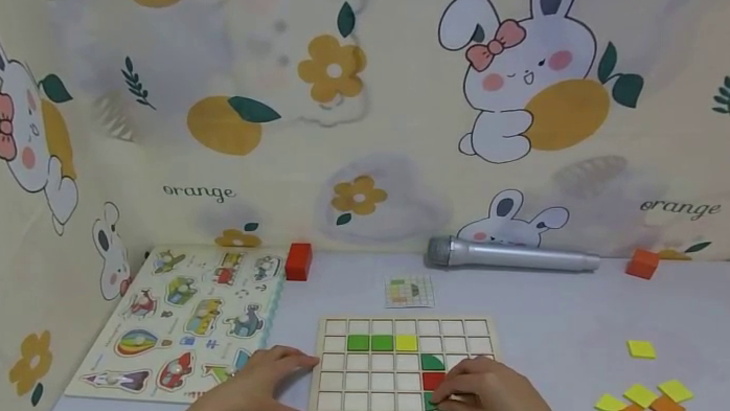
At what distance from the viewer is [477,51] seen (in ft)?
1.701

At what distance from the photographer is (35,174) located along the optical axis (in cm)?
45.5

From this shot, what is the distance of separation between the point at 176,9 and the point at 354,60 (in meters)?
0.176

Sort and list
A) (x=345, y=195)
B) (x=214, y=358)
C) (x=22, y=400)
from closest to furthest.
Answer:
(x=22, y=400) → (x=214, y=358) → (x=345, y=195)

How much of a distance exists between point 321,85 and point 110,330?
432 mm

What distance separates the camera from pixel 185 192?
67.5 centimetres

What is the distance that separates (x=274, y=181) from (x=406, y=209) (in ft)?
0.591

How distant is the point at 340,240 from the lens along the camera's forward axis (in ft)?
2.398

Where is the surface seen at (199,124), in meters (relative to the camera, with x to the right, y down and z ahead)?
(-0.189, -0.102, 0.585)

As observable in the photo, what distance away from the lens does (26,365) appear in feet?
1.504

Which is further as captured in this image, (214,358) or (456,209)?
(456,209)

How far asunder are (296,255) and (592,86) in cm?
42.8

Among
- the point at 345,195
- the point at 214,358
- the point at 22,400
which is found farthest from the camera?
the point at 345,195

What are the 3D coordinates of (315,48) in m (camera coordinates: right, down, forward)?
(-0.049, -0.169, 0.520)

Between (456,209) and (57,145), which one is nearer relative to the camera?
(57,145)

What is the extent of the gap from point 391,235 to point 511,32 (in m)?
0.330

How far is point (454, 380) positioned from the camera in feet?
1.598

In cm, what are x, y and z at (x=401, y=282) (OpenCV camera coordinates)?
(5.2, 12.0, 69.6)

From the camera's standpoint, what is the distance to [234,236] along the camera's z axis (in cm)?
74.9

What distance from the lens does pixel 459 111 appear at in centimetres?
56.7

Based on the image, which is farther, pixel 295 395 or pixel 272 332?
pixel 272 332

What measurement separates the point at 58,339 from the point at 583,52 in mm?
631

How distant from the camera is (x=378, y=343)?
594 mm
